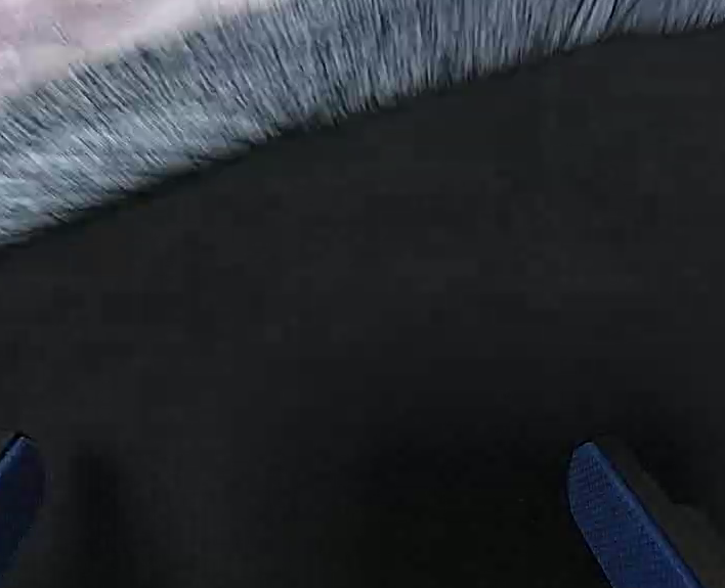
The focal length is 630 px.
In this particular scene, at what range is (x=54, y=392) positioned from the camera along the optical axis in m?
0.116

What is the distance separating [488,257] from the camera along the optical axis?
0.408ft

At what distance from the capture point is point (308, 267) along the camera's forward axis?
12.3 centimetres

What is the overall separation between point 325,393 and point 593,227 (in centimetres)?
6.5

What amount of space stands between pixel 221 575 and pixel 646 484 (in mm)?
77

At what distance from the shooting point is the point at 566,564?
10.9cm

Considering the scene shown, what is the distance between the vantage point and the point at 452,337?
4.75 inches

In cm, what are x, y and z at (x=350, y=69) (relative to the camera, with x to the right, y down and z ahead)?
(-0.2, -4.8, 12.8)

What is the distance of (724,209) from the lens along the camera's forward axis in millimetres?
128

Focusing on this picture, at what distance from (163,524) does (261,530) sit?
19 mm

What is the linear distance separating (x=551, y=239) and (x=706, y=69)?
68mm

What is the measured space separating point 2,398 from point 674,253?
0.146m

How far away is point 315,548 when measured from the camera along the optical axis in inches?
4.35

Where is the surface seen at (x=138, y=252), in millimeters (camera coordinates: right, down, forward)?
(-46, -8, 123)

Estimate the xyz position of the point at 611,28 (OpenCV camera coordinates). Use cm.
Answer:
(6.3, -6.4, 13.8)

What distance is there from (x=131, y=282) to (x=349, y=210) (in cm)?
4.7

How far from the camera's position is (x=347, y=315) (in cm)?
12.1

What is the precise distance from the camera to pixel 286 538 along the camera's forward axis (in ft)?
0.364
